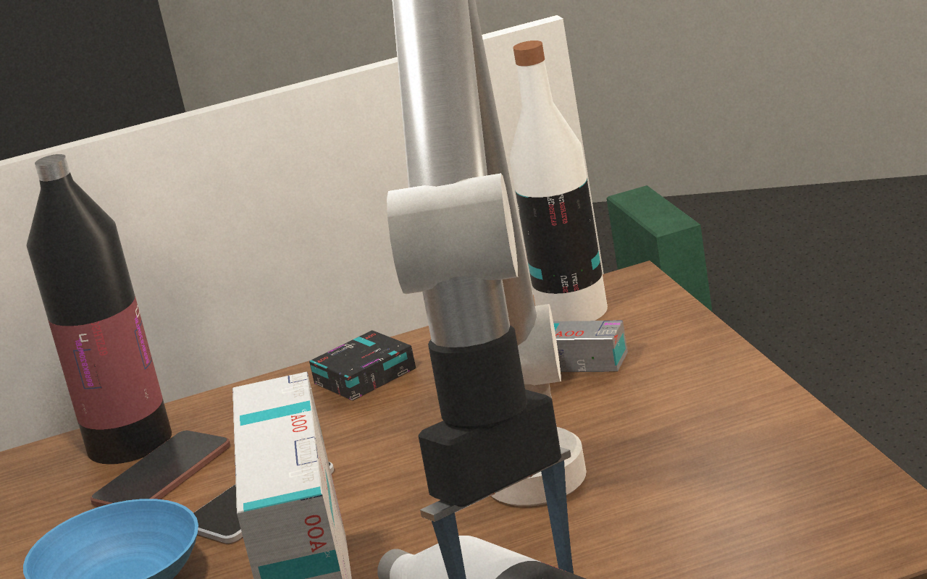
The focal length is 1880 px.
Length of the straight line joining the box at <362, 365> and the spot at <285, 563> (m)?
=> approx 0.52m
What distance separates the phone at <163, 468> from the camera (m)?
=> It's about 1.83m away.
distance from camera to the box at <362, 365> (m)?
=> Somewhere near 1.92m.
I want the one farther from the camera, the bottle at <95, 320> or the spot at <454, 51>.
=> The bottle at <95, 320> is the more distant one.
